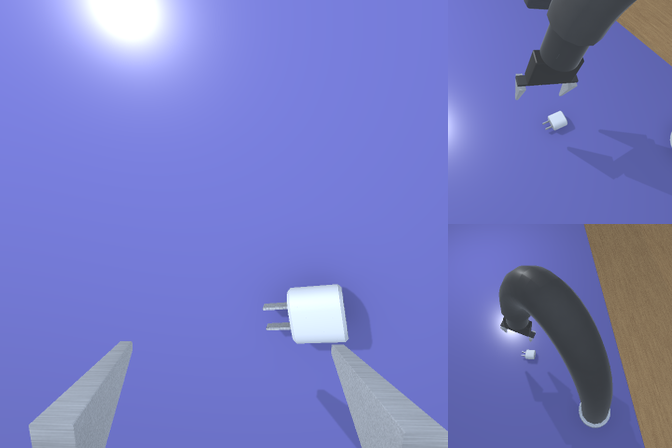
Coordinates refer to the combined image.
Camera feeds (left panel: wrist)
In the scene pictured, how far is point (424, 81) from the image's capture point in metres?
0.185

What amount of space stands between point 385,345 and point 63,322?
0.223 metres

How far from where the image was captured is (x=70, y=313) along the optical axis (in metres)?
0.272

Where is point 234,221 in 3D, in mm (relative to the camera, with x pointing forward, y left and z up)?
(224, -6, 1)

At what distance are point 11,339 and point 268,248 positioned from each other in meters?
0.225

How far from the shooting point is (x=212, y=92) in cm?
21.2

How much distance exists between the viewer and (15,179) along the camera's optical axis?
0.260 metres

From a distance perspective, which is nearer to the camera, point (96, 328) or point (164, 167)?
point (164, 167)

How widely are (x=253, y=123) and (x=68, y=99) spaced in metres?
0.122

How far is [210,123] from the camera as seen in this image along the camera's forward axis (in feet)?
0.709

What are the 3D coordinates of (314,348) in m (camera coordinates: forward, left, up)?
(0.228, -0.056, -0.076)

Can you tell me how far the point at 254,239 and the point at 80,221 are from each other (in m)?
0.122

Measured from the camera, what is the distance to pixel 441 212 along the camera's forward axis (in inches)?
7.66

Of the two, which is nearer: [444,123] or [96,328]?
[444,123]

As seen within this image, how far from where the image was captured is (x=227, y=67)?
20.7cm

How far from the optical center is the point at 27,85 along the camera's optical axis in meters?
0.242

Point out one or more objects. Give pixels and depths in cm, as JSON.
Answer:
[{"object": "charger", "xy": [314, 314], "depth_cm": 20.2}]

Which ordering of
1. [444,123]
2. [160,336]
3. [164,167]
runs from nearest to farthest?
[444,123] → [164,167] → [160,336]
